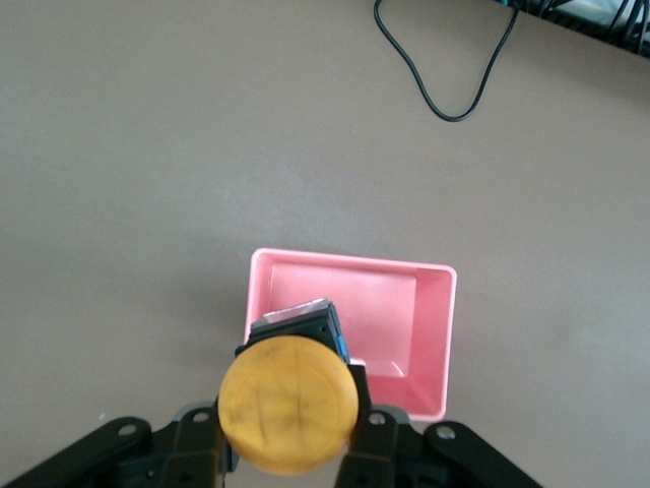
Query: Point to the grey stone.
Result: not visible
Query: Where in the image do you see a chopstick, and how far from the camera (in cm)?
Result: not found
Query: Where in the image can you see the yellow button?
Result: (289, 405)
Query: Has the spot at (209, 324) got more than 55 cm of space between it and the camera? (Y/N)
Result: N
